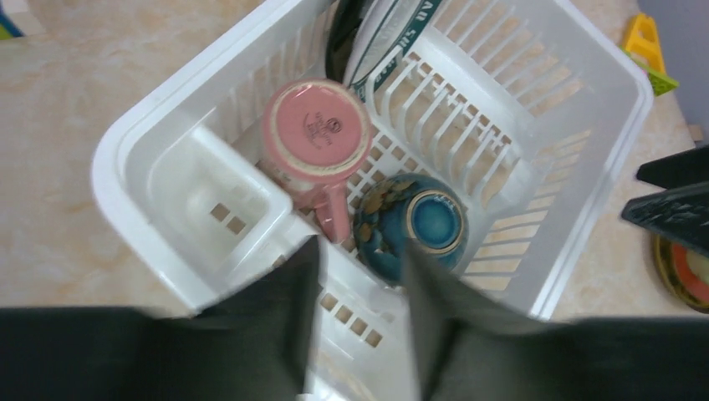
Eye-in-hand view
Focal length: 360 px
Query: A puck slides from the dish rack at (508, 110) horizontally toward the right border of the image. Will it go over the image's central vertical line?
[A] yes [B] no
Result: B
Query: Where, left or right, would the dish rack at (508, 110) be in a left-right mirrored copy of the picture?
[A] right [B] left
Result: B
